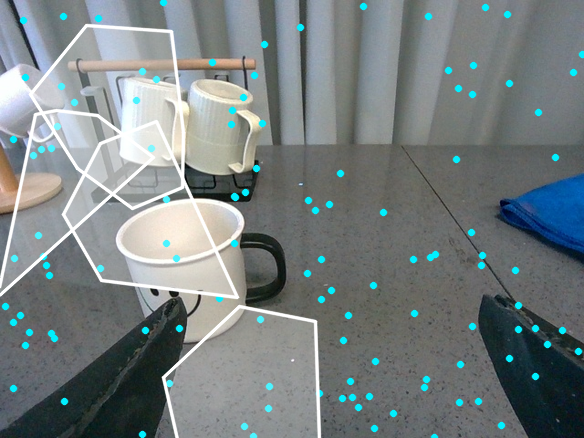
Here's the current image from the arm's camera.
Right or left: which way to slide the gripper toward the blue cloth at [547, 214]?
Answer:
Right
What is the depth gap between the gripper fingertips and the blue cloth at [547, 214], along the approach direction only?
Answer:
Approx. 301 millimeters
